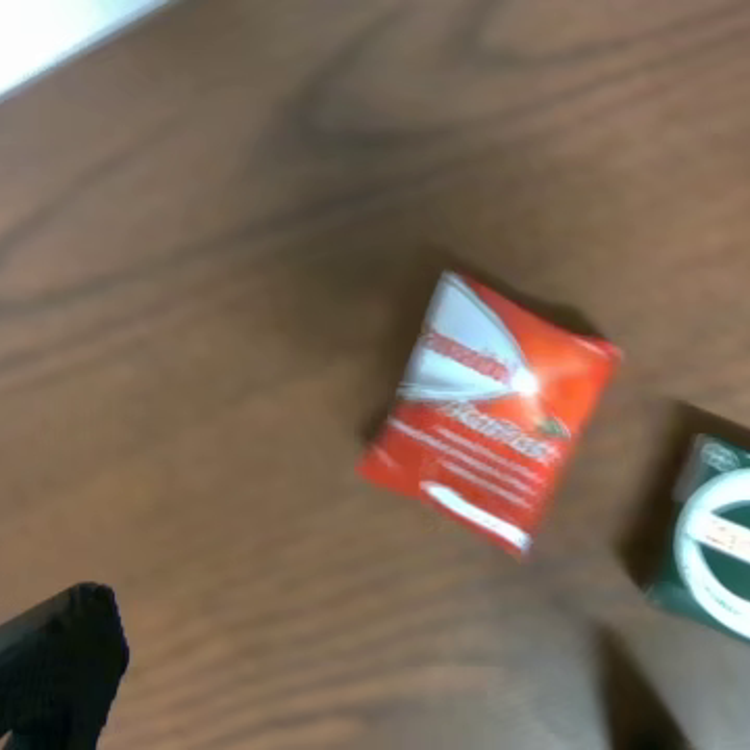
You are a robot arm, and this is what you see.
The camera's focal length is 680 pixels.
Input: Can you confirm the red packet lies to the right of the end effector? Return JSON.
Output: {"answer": true}
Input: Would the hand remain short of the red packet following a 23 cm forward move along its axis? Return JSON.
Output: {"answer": false}
